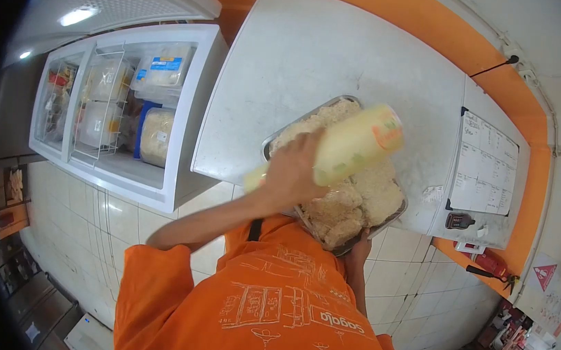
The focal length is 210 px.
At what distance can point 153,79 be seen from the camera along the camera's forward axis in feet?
1.99

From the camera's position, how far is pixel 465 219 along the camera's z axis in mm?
579

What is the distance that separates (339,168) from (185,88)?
0.55 meters

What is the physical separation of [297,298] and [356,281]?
28.5 centimetres

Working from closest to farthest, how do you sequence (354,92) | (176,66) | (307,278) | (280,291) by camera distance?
(280,291) → (307,278) → (354,92) → (176,66)

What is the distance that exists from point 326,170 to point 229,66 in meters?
0.41

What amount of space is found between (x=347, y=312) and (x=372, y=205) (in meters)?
0.31

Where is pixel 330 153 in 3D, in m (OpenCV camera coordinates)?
(0.083, -0.037, 0.347)

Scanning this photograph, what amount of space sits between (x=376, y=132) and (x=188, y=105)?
544 mm

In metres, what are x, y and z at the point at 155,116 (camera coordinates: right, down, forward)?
(-0.637, -0.292, 0.898)

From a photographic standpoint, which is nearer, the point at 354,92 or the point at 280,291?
the point at 280,291

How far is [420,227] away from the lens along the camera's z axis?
0.60 m

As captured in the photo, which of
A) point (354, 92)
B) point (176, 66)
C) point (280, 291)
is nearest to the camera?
point (280, 291)

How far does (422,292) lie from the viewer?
5.399ft

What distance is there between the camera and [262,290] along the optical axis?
0.25 m

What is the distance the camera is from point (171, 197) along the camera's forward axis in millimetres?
623

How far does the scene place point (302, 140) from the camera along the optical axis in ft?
1.17

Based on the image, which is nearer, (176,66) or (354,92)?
(354,92)

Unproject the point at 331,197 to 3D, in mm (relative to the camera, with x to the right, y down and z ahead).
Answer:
(124, 56, 505)

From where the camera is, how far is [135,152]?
985 mm

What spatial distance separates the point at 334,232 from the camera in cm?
52.6

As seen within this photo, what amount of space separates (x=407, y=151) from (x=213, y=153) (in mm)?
578
